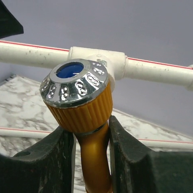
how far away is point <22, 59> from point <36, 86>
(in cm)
62.9
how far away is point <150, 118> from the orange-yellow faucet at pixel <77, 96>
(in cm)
66.9
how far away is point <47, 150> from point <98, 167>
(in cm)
4.4
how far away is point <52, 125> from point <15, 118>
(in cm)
13.5
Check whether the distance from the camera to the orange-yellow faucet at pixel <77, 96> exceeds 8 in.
No
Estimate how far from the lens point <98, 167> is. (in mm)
108
